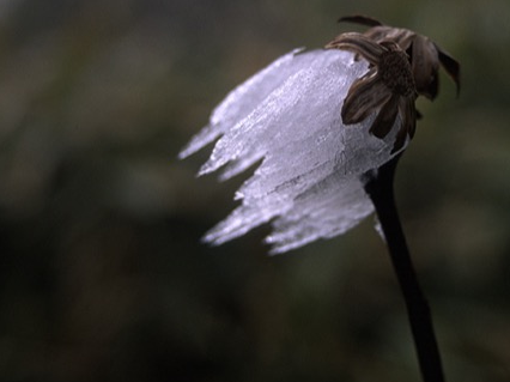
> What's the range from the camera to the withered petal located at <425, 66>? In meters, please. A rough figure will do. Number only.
0.14
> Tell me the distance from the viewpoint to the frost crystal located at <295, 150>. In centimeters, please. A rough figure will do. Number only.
14
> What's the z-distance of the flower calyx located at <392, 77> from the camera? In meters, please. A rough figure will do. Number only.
0.13
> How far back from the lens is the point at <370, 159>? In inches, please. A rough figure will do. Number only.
5
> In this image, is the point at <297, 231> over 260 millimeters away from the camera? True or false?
False
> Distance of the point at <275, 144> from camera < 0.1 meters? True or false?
False
